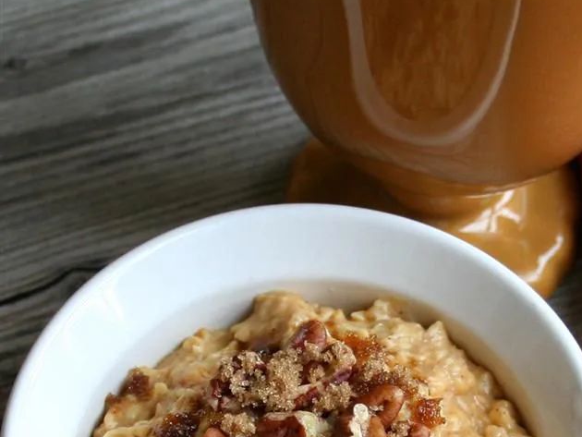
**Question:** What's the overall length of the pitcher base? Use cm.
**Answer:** about 7.2 centimetres

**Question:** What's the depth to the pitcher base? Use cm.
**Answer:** about 43.2 centimetres

